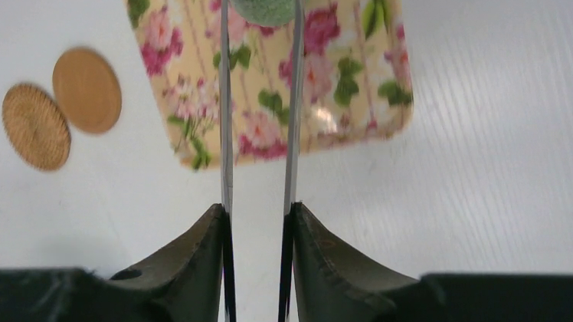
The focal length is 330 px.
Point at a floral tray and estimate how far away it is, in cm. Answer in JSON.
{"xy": [357, 109], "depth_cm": 25.9}
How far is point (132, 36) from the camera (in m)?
0.313
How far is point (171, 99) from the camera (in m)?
0.315
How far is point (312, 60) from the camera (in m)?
0.260
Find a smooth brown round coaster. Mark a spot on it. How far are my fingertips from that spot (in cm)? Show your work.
Where the fingertips would meet: at (258, 209), depth ≈ 14.9 cm
Smooth brown round coaster: at (83, 78), depth ≈ 34.4 cm
Forward = object depth - fingertip depth = 34.4 - 14.9 = 19.5 cm
Right of the fingertips ≈ -18.5 cm
Down from the fingertips ≈ -11.4 cm
Total distance = √(forward² + right² + down²) = √(19.5² + (-18.5)² + (-11.4)²) = 29.2 cm
